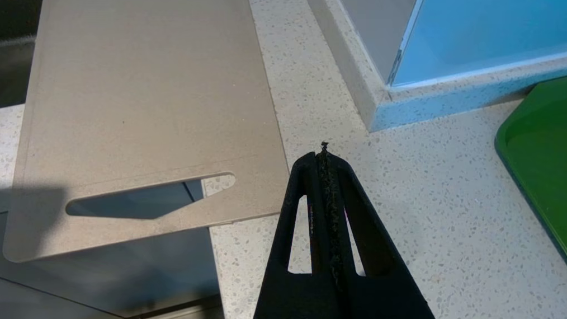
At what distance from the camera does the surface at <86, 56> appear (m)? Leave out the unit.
0.411
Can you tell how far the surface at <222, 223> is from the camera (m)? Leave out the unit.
0.312
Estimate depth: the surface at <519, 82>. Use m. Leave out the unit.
0.354
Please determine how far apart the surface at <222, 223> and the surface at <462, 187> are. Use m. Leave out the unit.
0.223
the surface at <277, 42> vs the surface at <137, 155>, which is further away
surface at <277, 42>
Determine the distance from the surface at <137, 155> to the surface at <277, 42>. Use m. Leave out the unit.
0.204
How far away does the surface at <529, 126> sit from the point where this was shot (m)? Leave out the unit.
0.354
